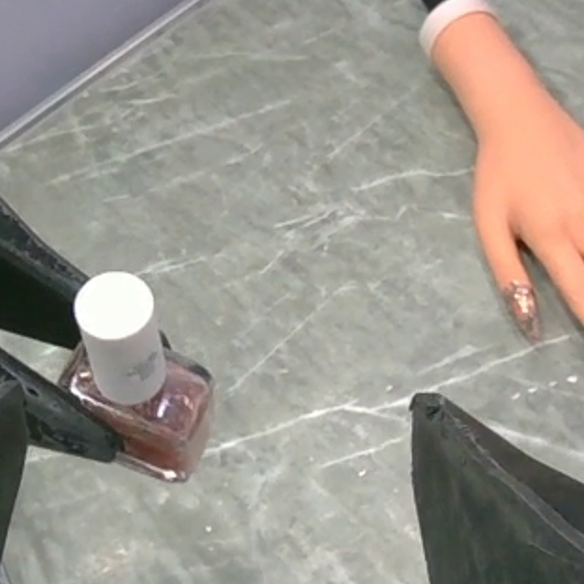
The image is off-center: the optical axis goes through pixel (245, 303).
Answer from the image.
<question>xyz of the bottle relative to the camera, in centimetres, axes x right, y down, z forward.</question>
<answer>-2.3, 1.8, 18.1</answer>
